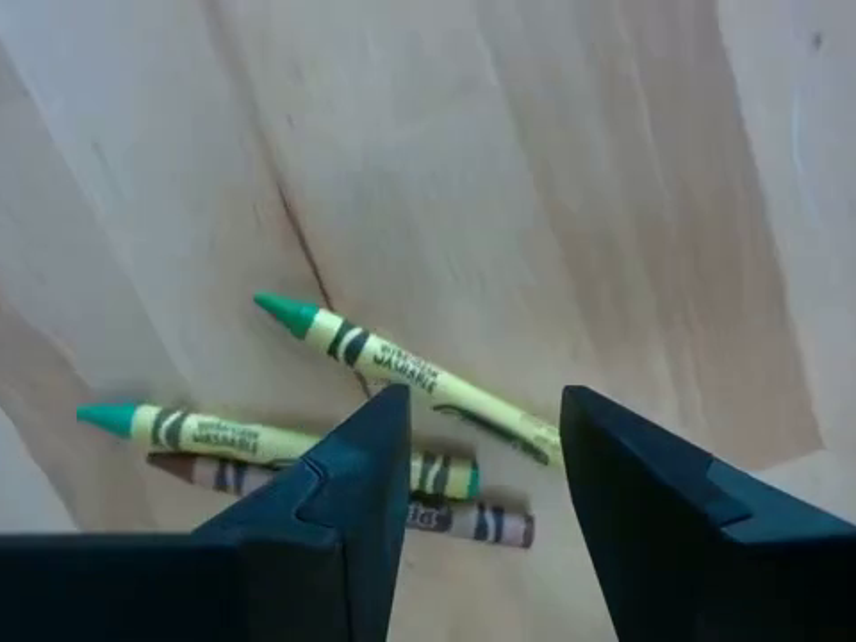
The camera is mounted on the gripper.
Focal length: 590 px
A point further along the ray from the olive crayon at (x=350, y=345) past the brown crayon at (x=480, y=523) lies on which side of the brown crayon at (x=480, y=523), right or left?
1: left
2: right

2

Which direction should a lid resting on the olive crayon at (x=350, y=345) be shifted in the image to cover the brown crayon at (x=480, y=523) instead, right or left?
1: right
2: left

1

